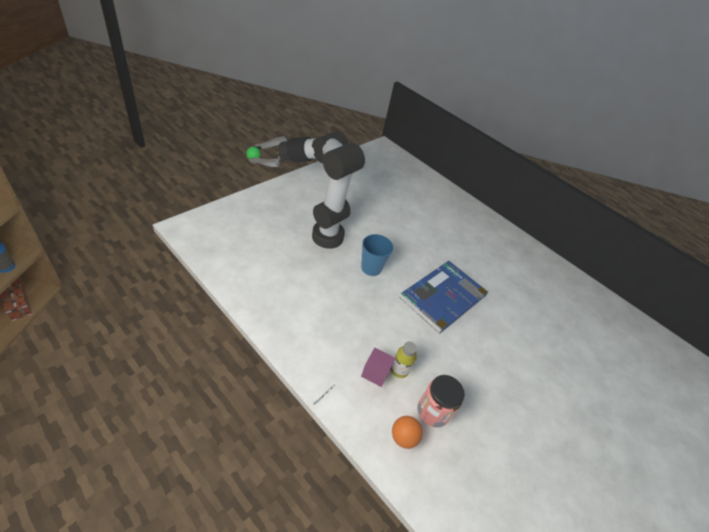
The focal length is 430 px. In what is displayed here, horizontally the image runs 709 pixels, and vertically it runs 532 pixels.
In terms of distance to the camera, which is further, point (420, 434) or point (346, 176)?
point (346, 176)

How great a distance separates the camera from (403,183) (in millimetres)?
1511

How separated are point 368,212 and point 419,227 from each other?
171mm

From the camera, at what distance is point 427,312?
1.110m

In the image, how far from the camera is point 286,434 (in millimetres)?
1596

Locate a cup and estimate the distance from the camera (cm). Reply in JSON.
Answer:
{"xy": [376, 247], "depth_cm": 119.7}

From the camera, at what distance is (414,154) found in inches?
64.54

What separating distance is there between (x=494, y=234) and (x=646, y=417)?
645 millimetres

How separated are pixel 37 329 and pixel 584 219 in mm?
2039

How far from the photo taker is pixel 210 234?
1.198 m

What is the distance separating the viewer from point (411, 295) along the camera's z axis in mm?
1140

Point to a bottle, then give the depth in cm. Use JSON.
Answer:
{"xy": [404, 360], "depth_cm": 93.9}

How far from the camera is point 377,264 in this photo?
3.754 ft

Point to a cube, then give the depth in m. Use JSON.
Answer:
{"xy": [377, 367], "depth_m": 0.938}

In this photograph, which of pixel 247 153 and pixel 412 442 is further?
pixel 247 153

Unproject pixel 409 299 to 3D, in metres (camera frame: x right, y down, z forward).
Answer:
(0.144, 0.088, 1.130)

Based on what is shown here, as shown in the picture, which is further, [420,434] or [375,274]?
[375,274]

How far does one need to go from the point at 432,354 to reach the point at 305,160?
651mm

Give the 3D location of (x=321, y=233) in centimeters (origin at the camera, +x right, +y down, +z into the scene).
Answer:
(-9.5, -9.2, 122.1)

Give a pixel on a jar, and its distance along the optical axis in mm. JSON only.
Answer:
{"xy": [440, 401], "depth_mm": 852}

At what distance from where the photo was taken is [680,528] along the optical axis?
33.89 inches
